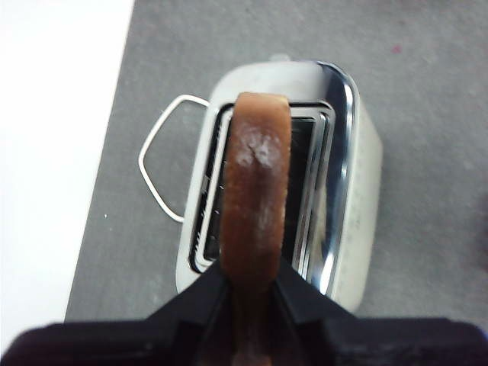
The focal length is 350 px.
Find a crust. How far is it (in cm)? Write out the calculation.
Location: (255, 191)
Edge pixels: (219, 227), (283, 232)
Size in the image = √((283 - 219)² + (232 - 227)²) = 64 px
Actual size ≈ 1.7 cm
Depth = focal length · actual size / size in the image = 350 · 1.7 / 64 = 9.3 cm
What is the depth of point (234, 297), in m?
0.10
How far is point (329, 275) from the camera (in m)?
0.27
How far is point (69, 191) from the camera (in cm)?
63.8
